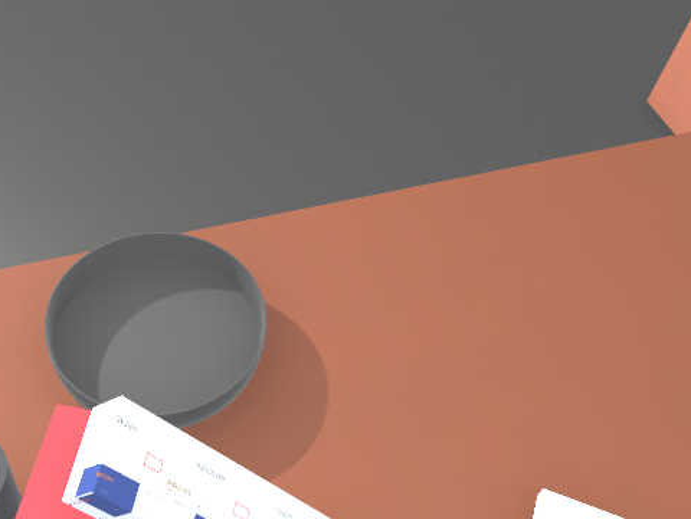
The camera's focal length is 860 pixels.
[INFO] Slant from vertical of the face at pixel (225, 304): 90 deg
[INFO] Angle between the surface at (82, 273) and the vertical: 6 deg
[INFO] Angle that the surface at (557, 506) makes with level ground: 0 deg
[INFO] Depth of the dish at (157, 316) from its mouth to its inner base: 2.4 cm
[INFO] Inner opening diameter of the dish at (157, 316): 13.4 cm
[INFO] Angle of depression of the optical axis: 51 deg
